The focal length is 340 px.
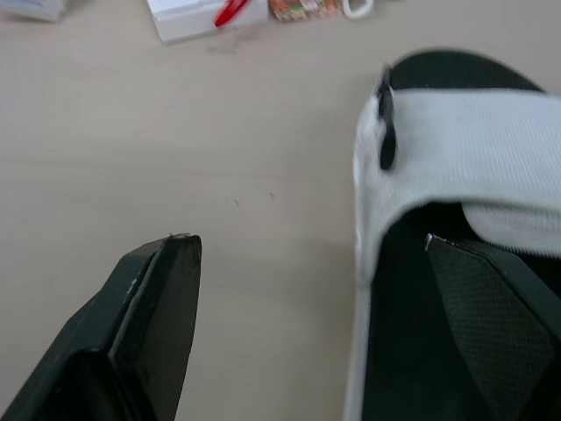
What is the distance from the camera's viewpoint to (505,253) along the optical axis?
0.078 m

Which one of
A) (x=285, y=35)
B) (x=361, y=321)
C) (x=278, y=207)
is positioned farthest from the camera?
(x=285, y=35)

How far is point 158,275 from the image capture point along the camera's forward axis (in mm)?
68

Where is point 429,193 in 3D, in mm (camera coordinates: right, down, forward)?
(50, -7, 113)

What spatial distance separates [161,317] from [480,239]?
103 millimetres

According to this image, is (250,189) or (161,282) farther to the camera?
(250,189)

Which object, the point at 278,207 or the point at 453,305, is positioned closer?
the point at 453,305

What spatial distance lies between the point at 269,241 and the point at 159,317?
0.246 feet

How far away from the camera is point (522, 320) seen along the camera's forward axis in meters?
0.063

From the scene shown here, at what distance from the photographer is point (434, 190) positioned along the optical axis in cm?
11.4

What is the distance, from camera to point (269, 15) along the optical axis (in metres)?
0.243

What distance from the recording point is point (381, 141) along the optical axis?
0.139 m

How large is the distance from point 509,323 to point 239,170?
122mm

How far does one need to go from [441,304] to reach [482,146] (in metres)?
0.067

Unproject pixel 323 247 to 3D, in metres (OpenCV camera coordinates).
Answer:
(0.017, 0.013, 0.132)

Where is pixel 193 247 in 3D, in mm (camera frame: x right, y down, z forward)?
(-22, 9, 89)

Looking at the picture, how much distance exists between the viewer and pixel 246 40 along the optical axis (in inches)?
8.92

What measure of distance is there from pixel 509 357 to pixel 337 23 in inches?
8.82

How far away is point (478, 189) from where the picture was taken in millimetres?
112

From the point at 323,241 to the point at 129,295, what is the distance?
0.084 metres

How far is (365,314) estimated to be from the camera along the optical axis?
0.111 m

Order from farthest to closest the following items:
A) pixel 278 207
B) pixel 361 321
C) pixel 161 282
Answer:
pixel 278 207 → pixel 361 321 → pixel 161 282

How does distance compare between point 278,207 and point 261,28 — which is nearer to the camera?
point 278,207
